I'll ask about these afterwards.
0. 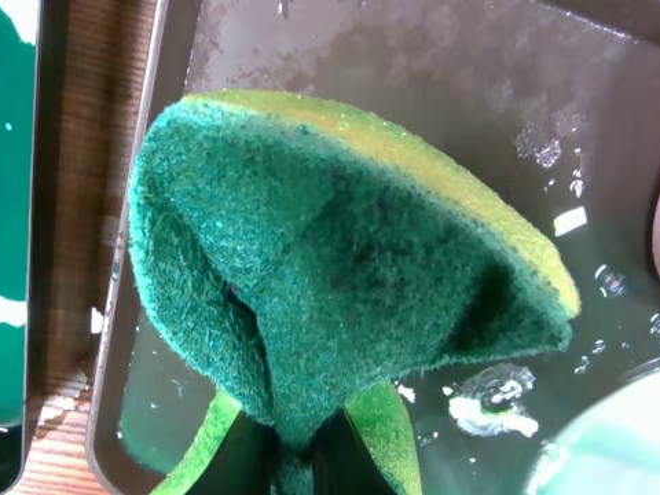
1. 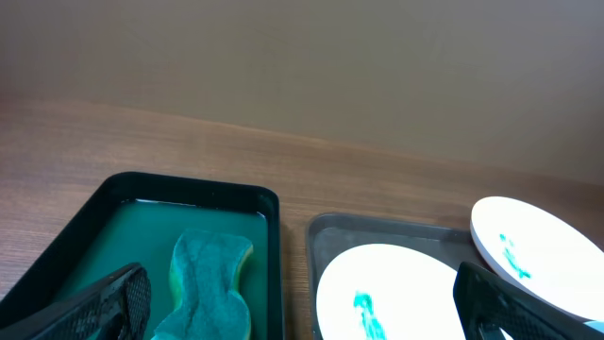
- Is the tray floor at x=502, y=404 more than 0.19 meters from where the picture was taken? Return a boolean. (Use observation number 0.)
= True
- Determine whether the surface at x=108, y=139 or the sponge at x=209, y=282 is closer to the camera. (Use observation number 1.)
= sponge at x=209, y=282
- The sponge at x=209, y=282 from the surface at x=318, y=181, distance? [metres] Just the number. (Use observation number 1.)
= 0.265
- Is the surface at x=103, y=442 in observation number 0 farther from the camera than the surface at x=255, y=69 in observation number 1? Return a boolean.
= False
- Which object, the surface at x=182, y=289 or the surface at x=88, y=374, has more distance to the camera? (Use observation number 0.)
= surface at x=88, y=374
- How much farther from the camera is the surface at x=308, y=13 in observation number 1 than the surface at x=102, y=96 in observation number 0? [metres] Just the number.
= 0.334
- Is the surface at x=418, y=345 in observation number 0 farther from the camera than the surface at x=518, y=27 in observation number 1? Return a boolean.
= False
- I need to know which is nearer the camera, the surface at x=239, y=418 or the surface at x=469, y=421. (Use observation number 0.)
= surface at x=239, y=418
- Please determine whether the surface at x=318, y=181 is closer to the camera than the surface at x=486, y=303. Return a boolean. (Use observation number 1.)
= False
